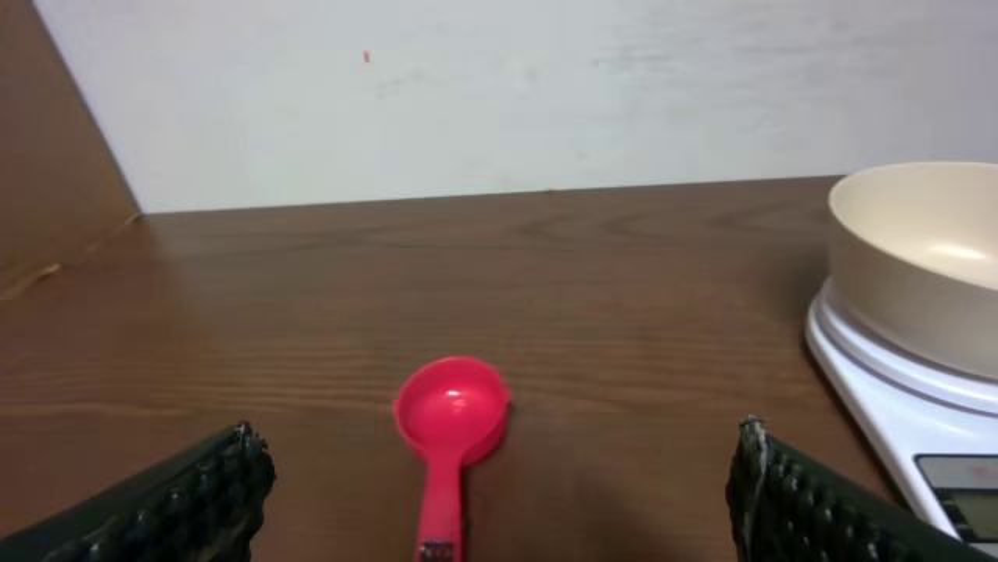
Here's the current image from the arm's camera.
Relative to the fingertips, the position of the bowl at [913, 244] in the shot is higher.
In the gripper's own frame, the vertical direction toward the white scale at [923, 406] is down.
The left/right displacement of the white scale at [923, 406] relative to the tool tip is 221mm to the right.
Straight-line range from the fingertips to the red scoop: 224mm.
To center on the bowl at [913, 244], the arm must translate right.
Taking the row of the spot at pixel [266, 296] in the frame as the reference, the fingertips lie below it.
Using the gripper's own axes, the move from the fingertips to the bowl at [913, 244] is 280mm to the right, 56mm down and 249mm forward.
